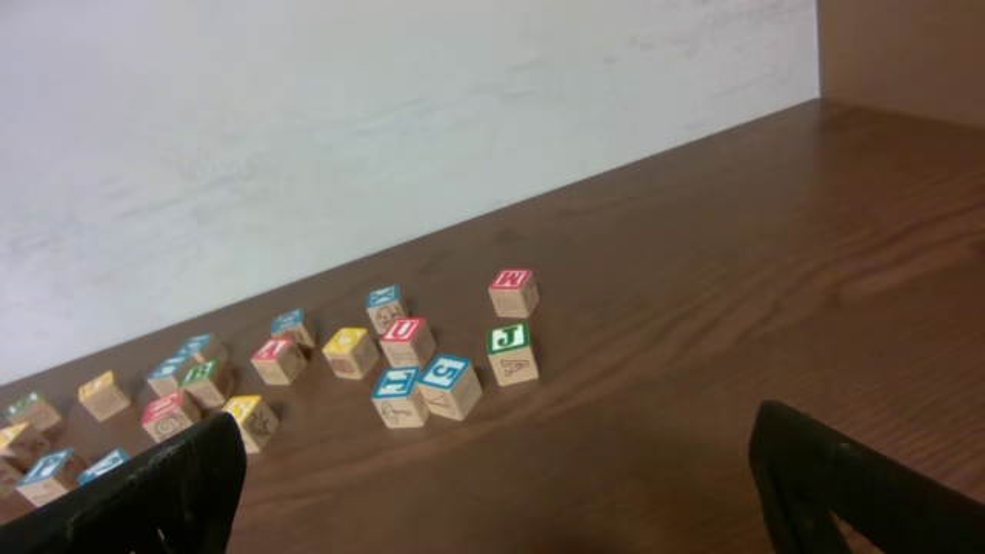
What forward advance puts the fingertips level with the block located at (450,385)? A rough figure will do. roughly 0.20 metres
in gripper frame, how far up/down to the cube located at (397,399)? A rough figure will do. down 0.14 metres
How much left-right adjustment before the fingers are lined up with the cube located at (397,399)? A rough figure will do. left 0.06 metres
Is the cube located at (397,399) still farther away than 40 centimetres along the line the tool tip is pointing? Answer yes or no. no
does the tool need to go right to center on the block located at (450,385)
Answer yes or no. no
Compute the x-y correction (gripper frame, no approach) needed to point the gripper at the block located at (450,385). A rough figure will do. left 0.03 metres, then down 0.13 metres
